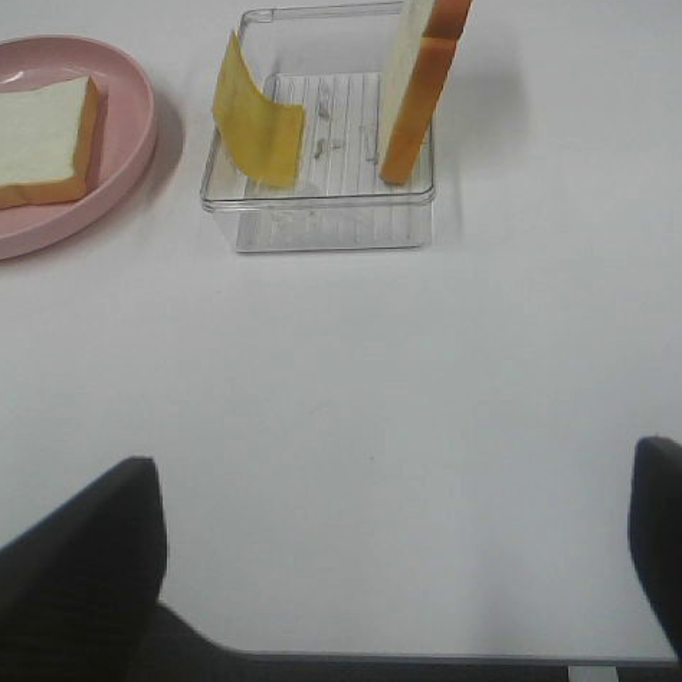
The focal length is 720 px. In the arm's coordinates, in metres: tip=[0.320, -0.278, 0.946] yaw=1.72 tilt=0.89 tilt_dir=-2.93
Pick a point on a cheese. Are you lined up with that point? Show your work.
Cheese: pixel (259, 128)
Where the gripper would land if lowered straight down: (410, 639)
Offset right in the picture ≈ -0.095 m
Offset up in the picture ≈ 0.316 m
Picture right, in the arm's axes = (cos(yaw), sin(yaw)) = (cos(1.72), sin(1.72)) = (-0.149, 0.989)
Picture up, in the arm's axes = (-sin(yaw), cos(yaw)) = (-0.989, -0.149)
Move = offset right * picture right + offset up * picture up = -0.095 * (-0.149, 0.989) + 0.316 * (-0.989, -0.149) = (-0.298, -0.141) m
Goal = tip + move = (0.320, -0.278) + (-0.298, -0.141) = (0.022, -0.419) m
Distance to move = sqrt((-0.298)^2 + (-0.141)^2) = 0.330 m
Lined up (within 0.02 m)? 0.330 >= 0.02, so no
